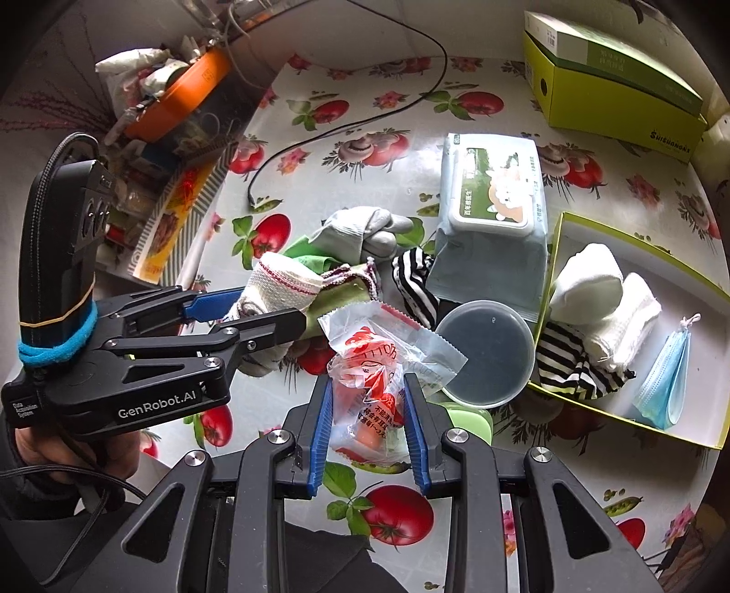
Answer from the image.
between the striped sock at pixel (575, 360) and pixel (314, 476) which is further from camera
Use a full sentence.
Of the striped sock at pixel (575, 360) and pixel (314, 476), the one with the larger depth is the striped sock at pixel (575, 360).
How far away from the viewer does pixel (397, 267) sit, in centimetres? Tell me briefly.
Pixel (397, 267) is at a depth of 22.1 cm.
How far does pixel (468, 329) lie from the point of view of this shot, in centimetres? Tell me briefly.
The distance from the camera to pixel (468, 329) is 17.5 cm.
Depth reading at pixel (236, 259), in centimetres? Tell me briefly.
Pixel (236, 259) has a depth from the camera of 36.3 cm.
